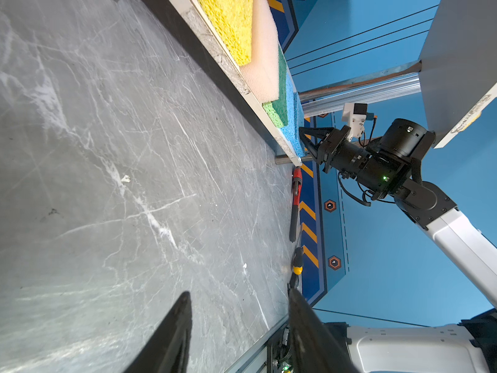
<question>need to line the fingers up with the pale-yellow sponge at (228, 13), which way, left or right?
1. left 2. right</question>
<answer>1. left</answer>
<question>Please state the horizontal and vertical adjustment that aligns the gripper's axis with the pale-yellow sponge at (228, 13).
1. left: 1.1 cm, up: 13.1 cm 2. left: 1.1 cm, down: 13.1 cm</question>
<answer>1. left: 1.1 cm, up: 13.1 cm</answer>
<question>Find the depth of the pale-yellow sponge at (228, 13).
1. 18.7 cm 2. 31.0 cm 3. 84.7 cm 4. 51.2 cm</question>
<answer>1. 18.7 cm</answer>
